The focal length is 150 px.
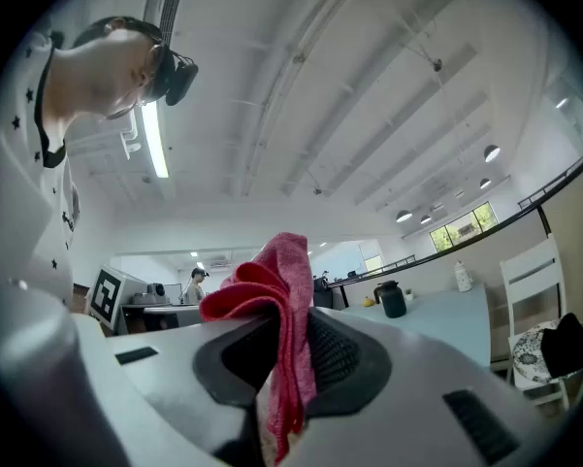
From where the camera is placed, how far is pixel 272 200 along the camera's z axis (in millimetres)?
3663

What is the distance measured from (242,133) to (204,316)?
2.687 metres

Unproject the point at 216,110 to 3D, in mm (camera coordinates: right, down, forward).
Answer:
(-1076, -1740, 1573)

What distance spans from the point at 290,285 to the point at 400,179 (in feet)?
18.237

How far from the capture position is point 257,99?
1528 mm

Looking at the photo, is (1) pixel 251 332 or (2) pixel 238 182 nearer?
(1) pixel 251 332

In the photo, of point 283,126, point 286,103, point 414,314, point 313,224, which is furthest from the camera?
point 313,224

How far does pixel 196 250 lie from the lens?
100.84 inches

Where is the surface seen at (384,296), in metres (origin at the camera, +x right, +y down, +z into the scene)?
(0.559, 0.383, 0.745)

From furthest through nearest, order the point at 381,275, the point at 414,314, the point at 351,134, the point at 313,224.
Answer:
the point at 313,224 → the point at 351,134 → the point at 381,275 → the point at 414,314

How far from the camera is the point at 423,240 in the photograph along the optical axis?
485.9cm

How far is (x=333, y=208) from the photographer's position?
4556mm

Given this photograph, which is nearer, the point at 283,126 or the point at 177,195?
the point at 283,126

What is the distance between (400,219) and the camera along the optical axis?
3738 millimetres

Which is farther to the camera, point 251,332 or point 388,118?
point 388,118

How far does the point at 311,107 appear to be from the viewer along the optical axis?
1.950m

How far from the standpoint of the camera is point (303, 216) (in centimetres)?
392.8

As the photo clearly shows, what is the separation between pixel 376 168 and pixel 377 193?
1170mm

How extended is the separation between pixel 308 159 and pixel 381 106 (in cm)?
190.4

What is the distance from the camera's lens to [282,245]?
4.38 inches

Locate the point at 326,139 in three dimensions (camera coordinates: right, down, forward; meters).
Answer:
(0.662, -1.820, 2.469)

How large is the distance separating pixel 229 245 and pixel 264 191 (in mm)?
1625

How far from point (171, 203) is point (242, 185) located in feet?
5.252
